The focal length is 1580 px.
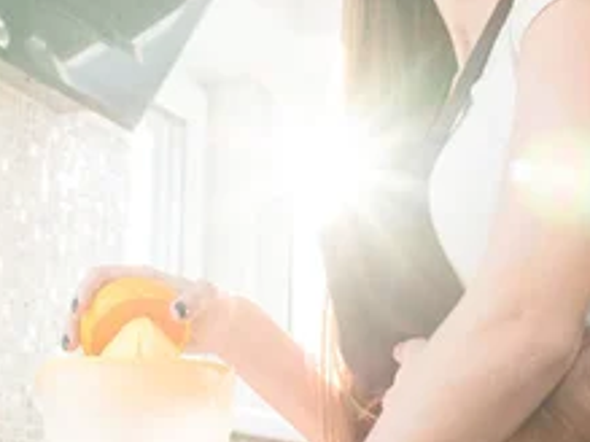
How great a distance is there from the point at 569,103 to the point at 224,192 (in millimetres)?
2131

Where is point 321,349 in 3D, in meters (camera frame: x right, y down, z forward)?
(0.02, 0.11, 1.38)

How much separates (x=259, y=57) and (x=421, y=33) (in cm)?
162

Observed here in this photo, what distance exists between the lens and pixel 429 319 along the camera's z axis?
1147 mm

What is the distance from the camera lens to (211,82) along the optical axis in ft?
10.4

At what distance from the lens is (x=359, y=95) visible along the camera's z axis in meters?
1.45

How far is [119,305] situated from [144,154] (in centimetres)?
170

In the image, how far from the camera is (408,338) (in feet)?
3.83

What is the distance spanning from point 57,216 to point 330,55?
46.9 inches

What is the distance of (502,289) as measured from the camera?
97 centimetres

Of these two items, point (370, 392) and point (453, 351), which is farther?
point (370, 392)

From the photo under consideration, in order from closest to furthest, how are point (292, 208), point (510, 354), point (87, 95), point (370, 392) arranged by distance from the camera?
point (510, 354)
point (370, 392)
point (87, 95)
point (292, 208)

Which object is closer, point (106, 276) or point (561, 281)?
point (561, 281)

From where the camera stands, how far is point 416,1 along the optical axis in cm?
147

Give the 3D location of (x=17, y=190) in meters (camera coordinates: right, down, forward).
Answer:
(-0.34, -0.04, 1.97)

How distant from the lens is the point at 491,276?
3.22 feet

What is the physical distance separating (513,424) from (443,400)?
54mm

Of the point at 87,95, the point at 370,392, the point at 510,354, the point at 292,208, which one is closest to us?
the point at 510,354

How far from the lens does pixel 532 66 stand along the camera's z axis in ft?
3.37

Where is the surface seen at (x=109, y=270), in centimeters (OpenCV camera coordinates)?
(-15, 4, 133)

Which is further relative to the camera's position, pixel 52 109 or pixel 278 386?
pixel 52 109

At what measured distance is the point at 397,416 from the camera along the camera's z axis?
3.20 ft

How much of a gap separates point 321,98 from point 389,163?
2.01 meters
